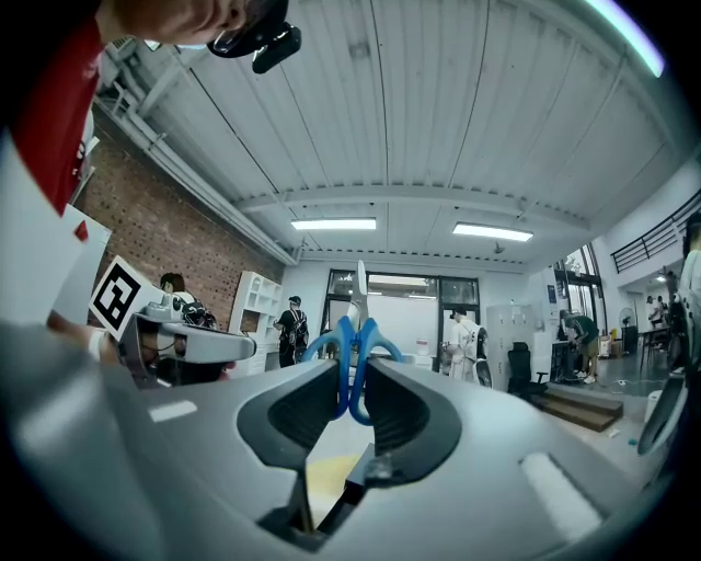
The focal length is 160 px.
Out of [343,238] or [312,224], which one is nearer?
[312,224]

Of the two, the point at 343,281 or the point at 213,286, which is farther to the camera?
the point at 343,281

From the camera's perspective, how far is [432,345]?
3115 mm

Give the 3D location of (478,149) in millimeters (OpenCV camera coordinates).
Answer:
(1184, -1186, 1088)

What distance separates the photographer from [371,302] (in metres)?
3.660

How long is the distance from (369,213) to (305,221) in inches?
37.10

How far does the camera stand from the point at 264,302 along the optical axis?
9.771ft

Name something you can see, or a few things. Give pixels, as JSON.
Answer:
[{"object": "scissors", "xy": [352, 328]}]

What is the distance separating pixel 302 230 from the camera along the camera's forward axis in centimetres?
300.6

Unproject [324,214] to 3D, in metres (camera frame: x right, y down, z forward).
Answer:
(-0.434, -0.972, 2.492)

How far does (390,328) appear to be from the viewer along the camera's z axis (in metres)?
3.421

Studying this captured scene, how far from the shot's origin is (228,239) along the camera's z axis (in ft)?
7.574

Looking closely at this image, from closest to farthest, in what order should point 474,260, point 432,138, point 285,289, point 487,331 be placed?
1. point 432,138
2. point 487,331
3. point 474,260
4. point 285,289

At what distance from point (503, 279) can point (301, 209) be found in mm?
4367

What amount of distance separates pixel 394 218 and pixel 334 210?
0.922m

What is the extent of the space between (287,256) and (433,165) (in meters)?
3.041

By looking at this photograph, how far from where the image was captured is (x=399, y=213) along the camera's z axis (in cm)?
224.4

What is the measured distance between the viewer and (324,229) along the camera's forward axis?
293.9cm
